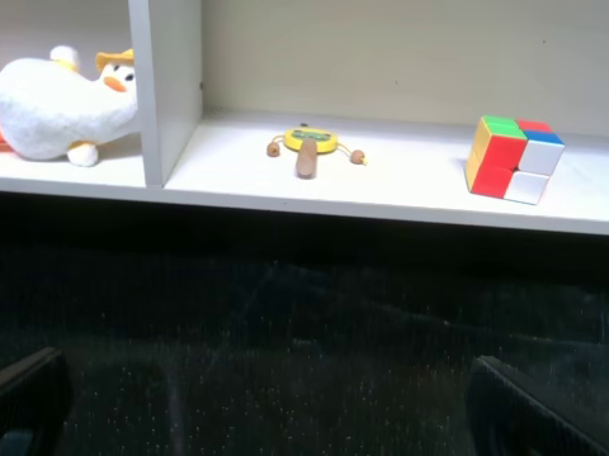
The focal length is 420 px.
Input: Please give distance of the spot at (131,275) from the spot at (56,129). Answer in inches. Return JSON.
Output: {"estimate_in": 5.2}
Input: Do you think the spot at (56,129) or the spot at (420,20) is closer to the camera? Return JSON.
Output: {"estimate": "spot at (56,129)"}
Input: Pick the farther one: the spot at (385,234) or the spot at (248,390). Return JSON.
Output: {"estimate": "spot at (385,234)"}
Input: What's the spatial distance between the spot at (248,390) and the spot at (420,20) (inches)? Return JSON.
Output: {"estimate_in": 14.6}
